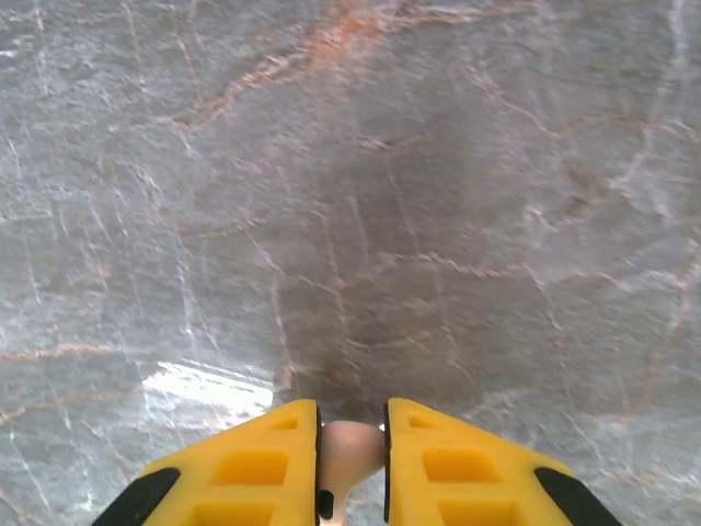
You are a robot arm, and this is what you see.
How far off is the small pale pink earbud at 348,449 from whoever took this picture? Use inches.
3.3 inches
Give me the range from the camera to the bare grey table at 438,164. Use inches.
3.4 inches
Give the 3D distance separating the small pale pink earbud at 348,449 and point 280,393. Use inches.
1.0 inches
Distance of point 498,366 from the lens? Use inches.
3.8 inches
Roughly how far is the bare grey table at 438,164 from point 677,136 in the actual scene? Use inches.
1.8 inches
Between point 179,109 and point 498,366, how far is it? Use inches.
3.5 inches
